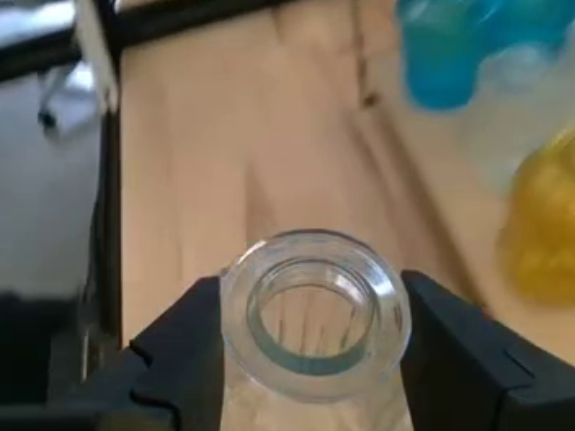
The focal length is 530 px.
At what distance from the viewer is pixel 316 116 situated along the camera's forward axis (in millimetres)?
501

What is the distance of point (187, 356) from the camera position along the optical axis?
0.07m

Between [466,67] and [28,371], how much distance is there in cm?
38.7

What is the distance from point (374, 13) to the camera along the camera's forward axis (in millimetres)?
590

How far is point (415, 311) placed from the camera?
9.3 centimetres

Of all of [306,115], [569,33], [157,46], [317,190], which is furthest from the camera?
[157,46]

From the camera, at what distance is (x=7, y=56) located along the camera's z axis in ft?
2.12

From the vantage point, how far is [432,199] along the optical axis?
0.37 meters

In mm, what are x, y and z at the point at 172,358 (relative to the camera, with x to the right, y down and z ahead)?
(-16, 19, 70)

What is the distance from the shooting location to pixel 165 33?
63.8cm

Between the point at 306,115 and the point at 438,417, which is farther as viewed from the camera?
the point at 306,115

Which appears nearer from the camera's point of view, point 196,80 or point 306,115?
point 306,115

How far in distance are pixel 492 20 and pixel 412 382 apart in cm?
33.2

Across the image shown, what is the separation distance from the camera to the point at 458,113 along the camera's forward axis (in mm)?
409

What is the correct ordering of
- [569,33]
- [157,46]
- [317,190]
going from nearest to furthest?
[569,33] < [317,190] < [157,46]

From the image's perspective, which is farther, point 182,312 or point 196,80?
point 196,80

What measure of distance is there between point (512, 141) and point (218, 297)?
339 millimetres

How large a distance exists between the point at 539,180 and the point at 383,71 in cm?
22.8

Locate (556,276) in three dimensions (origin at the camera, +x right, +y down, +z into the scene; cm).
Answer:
(14.0, 3.2, 28.5)

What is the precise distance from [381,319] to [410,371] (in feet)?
0.03

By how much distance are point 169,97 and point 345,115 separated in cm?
19.4

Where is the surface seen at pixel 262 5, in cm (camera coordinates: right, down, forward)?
(-3.1, -25.2, 63.2)

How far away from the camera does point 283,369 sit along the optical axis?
0.309 ft
